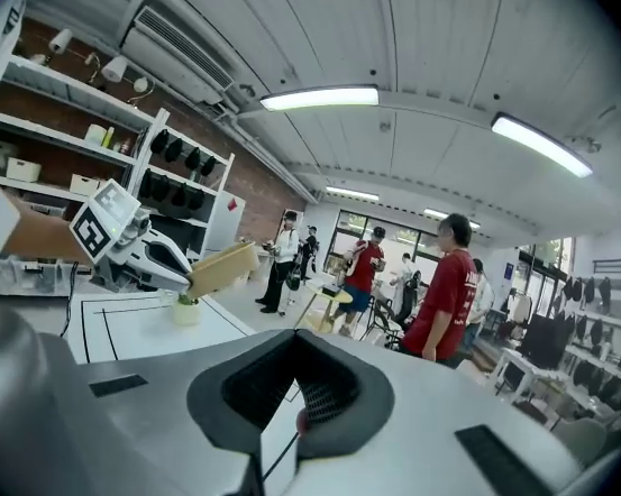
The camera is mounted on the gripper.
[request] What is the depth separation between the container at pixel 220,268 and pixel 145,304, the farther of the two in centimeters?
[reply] 23
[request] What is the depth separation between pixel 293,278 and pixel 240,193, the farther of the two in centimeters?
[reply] 61
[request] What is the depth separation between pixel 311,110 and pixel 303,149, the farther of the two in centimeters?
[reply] 118
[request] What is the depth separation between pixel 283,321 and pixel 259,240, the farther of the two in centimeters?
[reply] 176
